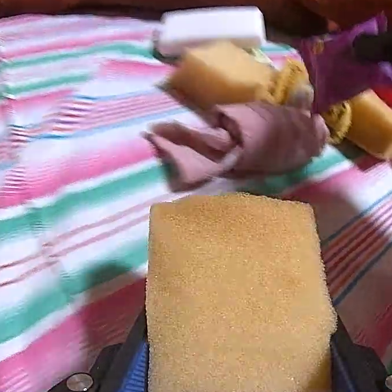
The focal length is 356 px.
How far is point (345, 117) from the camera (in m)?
0.251
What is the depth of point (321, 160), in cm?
26.4
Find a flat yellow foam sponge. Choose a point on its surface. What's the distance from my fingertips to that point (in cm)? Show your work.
Where the fingertips would meet: pixel (236, 311), depth ≈ 13.1 cm
Flat yellow foam sponge: pixel (237, 307), depth ≈ 9.5 cm
Forward = object depth - fingertip depth = 9.5 - 13.1 = -3.6 cm
Right of the fingertips ≈ 0.0 cm
Down from the fingertips ≈ -1.1 cm
Total distance = √(forward² + right² + down²) = √((-3.6)² + 0.0² + (-1.1)²) = 3.8 cm
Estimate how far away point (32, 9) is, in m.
0.294
